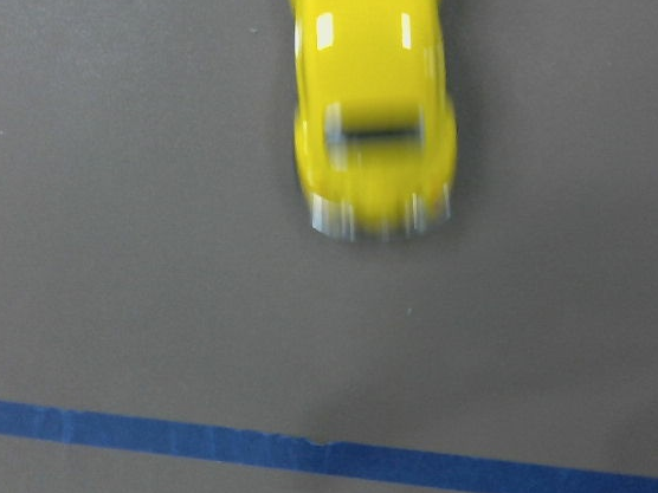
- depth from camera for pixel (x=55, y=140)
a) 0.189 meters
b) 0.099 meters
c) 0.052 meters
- a
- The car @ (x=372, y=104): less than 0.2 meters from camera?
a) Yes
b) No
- a
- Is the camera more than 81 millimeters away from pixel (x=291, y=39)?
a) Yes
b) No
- a
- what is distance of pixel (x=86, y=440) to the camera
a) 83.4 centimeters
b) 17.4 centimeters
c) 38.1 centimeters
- b
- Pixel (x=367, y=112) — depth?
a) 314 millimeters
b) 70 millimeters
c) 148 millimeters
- c
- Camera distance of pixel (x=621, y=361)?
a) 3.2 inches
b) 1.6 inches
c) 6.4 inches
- c
